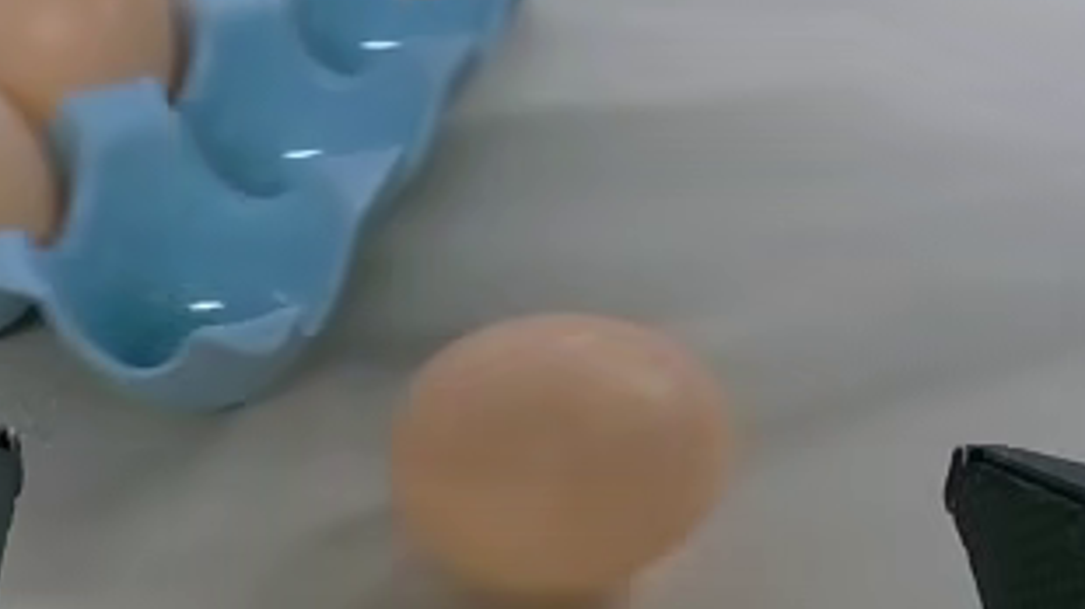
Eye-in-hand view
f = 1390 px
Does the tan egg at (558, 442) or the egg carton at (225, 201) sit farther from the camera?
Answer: That's the egg carton.
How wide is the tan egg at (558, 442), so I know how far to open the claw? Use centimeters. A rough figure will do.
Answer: Approximately 5 centimeters.
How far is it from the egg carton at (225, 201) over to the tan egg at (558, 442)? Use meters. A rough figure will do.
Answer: Roughly 0.08 meters in a straight line.
